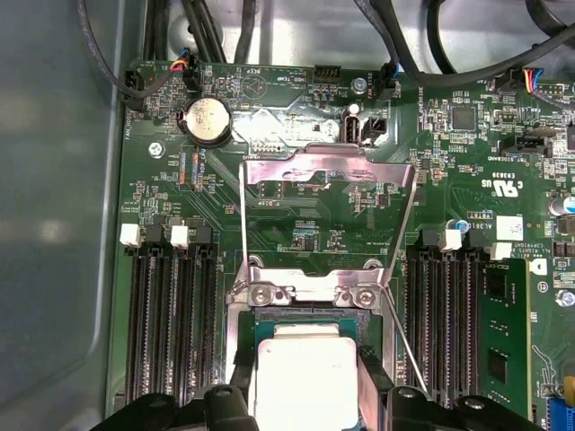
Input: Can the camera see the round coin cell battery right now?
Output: Yes.
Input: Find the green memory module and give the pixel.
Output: (503, 331)
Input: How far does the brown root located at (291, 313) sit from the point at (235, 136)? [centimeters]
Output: This photo doesn't show any brown root.
